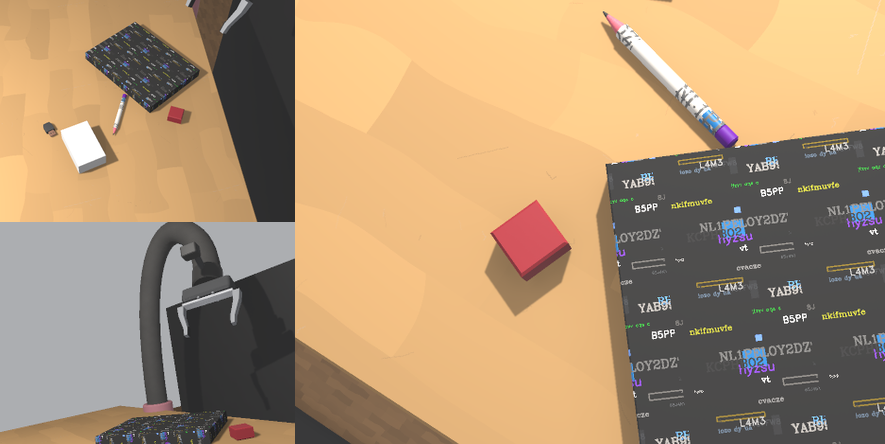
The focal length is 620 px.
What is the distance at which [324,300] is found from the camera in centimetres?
35.2

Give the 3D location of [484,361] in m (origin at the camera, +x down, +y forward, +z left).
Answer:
(0.076, 0.337, 0.057)

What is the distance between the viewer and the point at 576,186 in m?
0.35

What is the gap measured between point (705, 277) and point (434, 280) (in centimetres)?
15.0

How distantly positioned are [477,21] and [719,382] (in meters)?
0.25

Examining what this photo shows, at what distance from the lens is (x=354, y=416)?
1.07 metres

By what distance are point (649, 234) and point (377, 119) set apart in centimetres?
18.0

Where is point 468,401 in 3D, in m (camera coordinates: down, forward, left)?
(0.096, 0.333, 0.065)

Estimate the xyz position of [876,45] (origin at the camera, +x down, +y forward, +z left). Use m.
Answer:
(-0.102, 0.359, -0.166)

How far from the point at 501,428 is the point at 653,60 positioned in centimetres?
22.0

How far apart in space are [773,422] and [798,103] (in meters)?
0.18

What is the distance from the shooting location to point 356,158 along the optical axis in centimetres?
37.0

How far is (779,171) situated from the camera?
1.060 feet

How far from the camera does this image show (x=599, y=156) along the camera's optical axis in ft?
1.17

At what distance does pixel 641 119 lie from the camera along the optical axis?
36.1 cm

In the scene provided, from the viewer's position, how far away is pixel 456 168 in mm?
363

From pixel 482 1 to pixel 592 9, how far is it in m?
0.07

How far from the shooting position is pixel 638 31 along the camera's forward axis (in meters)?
0.37
